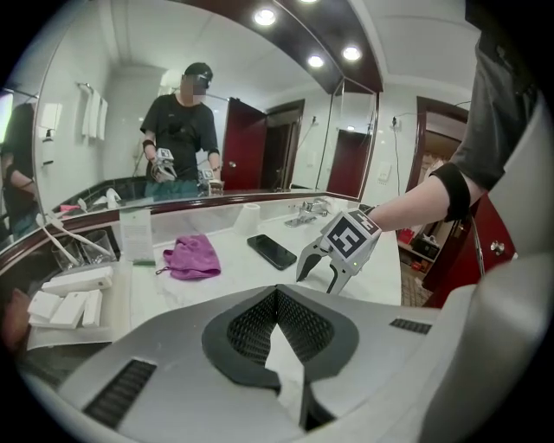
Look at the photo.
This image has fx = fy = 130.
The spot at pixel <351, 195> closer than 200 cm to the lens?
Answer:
yes
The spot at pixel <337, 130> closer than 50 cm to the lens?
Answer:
no
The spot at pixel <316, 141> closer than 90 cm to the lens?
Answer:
no
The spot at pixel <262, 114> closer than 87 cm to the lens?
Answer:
no
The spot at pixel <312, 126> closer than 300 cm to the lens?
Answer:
yes
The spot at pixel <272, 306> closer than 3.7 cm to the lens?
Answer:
no
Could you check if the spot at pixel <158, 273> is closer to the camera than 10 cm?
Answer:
no
